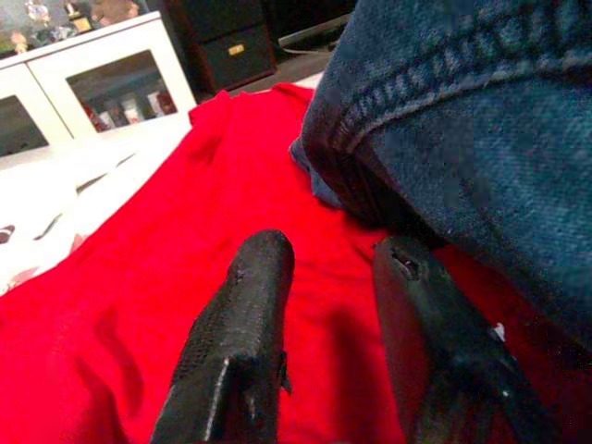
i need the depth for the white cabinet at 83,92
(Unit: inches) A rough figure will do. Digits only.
41
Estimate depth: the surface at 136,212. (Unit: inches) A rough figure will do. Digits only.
14
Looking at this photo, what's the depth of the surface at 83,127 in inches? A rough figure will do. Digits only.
41
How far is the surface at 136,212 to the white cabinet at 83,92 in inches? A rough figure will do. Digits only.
35
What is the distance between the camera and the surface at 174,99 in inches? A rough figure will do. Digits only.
44
